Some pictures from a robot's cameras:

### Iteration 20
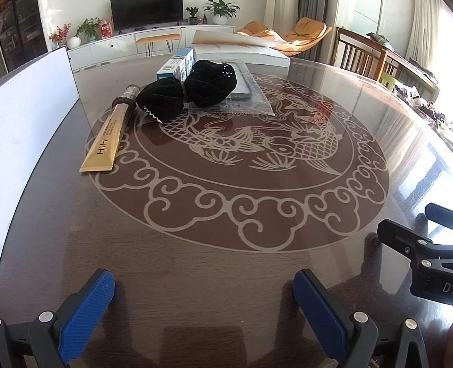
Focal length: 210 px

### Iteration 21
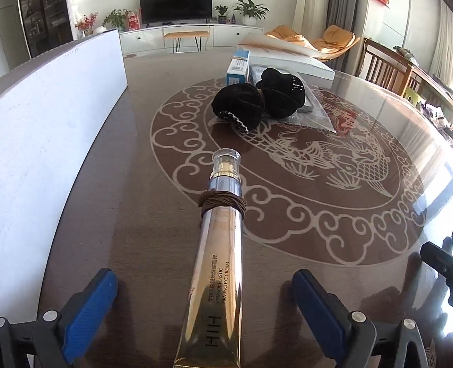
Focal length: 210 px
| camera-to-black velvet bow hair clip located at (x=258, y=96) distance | 20.7 cm. |
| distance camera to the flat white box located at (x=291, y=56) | 40.6 cm. |
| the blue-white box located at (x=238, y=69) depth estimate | 23.0 cm. |
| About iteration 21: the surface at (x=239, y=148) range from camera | 18.9 cm. |
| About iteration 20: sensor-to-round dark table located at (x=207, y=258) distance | 11.7 cm. |
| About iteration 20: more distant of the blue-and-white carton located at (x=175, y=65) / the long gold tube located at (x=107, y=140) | The blue-and-white carton. |
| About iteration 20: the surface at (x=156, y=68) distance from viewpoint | 35.5 cm. |
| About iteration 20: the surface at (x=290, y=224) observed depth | 13.8 cm. |
